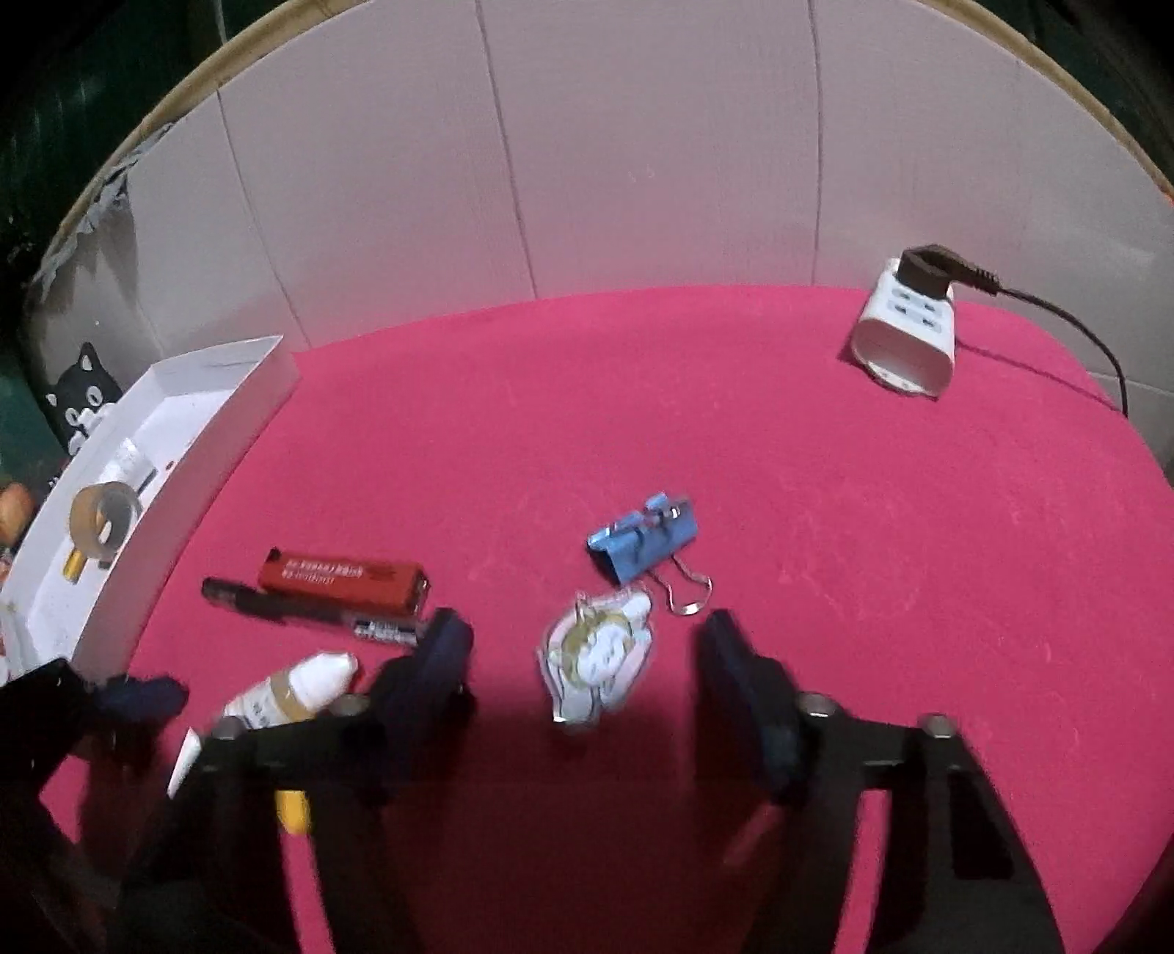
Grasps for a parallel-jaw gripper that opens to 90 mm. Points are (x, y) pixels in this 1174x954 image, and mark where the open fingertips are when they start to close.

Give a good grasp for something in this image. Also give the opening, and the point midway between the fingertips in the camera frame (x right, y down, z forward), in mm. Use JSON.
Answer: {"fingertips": [[581, 574], [700, 506]], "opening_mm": 46, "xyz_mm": [20, 14, 143]}

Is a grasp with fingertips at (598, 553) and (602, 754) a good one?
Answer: No

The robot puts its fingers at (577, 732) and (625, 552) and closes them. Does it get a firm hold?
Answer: No

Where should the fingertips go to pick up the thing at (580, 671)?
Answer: [[511, 663], [690, 664]]

